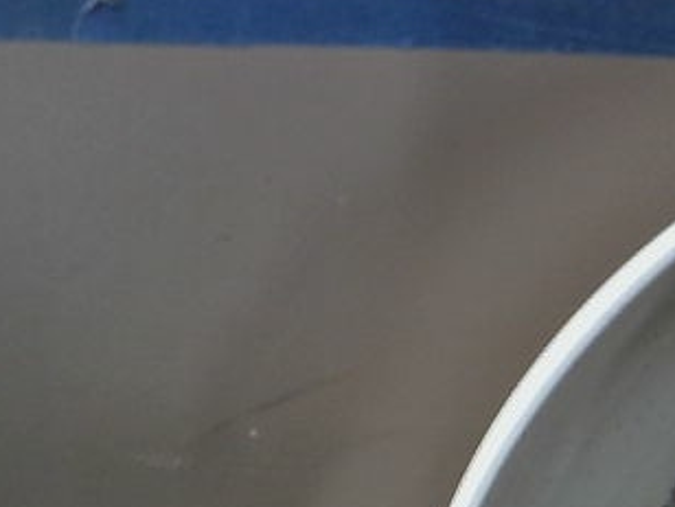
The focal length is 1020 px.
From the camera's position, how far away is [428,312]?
0.553 ft

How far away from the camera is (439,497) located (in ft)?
0.577

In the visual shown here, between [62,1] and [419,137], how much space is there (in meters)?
0.058

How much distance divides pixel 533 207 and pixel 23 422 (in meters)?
0.090

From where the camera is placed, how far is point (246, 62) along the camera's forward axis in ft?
0.510

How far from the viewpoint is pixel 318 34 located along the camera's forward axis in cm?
15.7

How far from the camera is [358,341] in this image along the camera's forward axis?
167 millimetres

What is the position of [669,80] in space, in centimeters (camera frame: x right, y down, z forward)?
(5.2, -2.7, 16.8)

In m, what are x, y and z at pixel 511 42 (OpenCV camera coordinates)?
(0.027, -0.032, 0.162)

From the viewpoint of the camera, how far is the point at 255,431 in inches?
6.60

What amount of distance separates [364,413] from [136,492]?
0.041 metres

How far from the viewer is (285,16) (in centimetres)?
15.5

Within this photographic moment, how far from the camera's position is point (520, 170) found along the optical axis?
166 mm

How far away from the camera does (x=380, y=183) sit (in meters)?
0.163

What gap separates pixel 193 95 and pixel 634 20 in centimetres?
6.9

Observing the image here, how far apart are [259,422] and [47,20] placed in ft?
0.233

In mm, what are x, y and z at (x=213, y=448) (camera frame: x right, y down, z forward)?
(-21, 33, 167)

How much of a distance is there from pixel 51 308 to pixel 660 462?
102 millimetres
